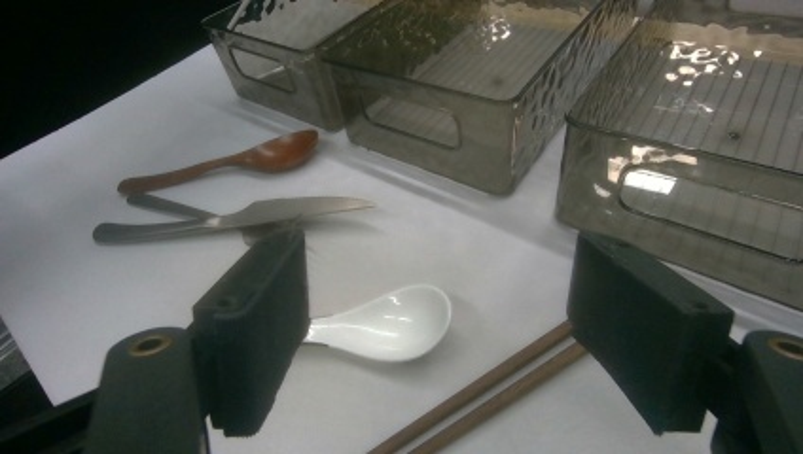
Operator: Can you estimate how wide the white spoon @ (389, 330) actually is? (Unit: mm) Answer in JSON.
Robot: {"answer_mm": 35}
